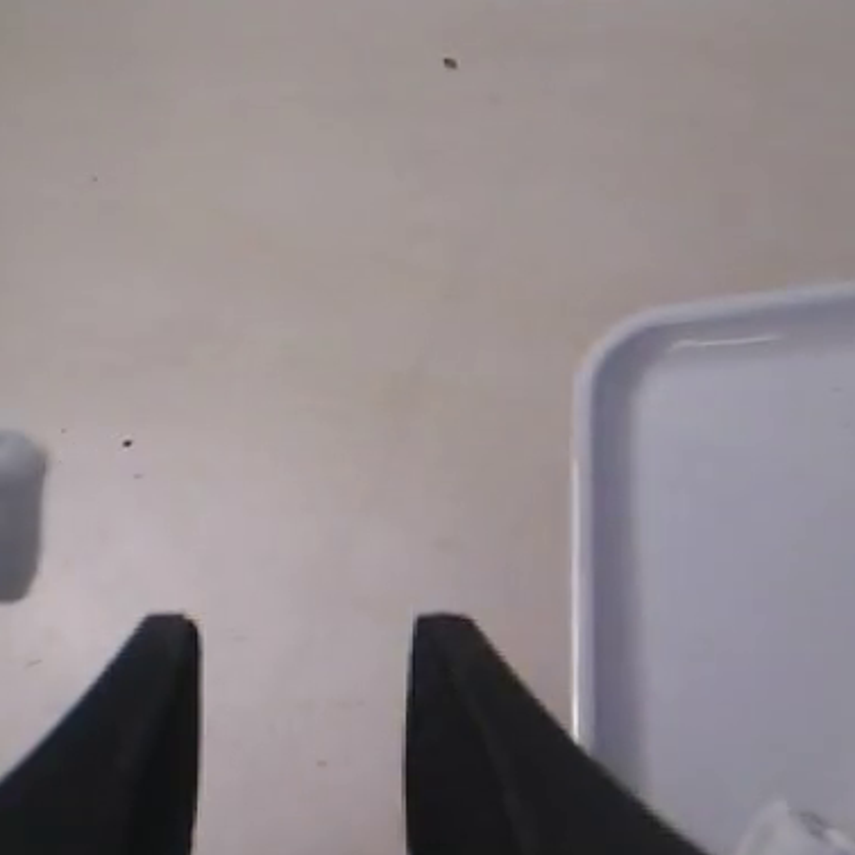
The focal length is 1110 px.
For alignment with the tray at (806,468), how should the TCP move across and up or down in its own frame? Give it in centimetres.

14.8 to the right, then 6.3 down

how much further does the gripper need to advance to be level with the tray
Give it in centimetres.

19.9

